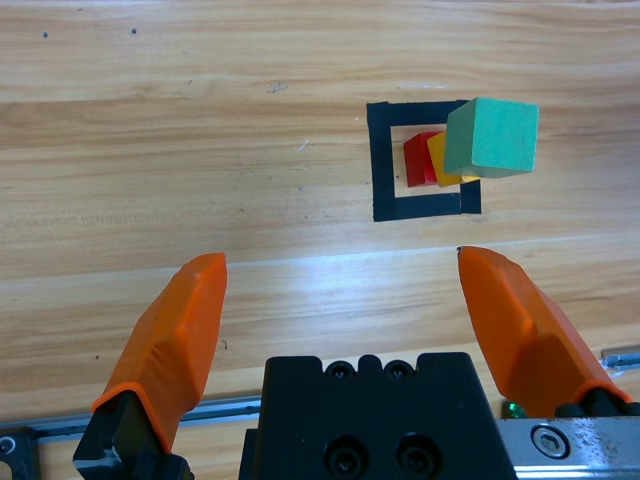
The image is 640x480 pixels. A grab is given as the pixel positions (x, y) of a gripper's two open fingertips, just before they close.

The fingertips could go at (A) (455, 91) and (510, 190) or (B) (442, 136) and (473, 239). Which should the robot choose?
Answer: A

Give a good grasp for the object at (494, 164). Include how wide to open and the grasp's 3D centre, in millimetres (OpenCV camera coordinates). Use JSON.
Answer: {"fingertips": [[457, 207], [506, 87]], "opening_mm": 88, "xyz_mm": [109, -64, 261]}

